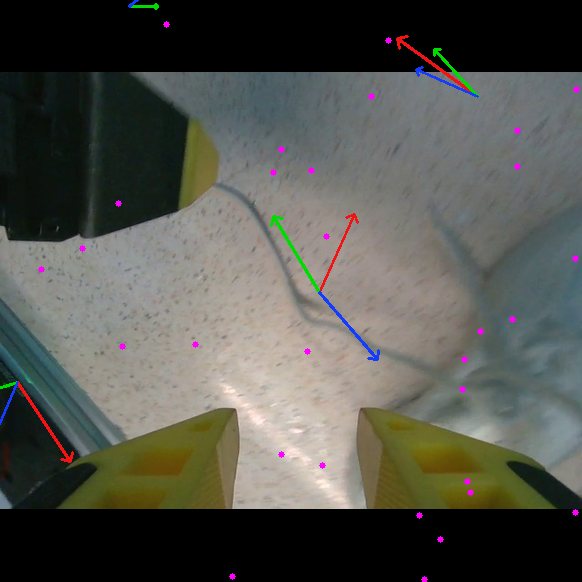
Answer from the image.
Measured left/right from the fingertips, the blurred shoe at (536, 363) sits 0.115 metres right.
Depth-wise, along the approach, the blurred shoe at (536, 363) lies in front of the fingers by 0.069 metres.
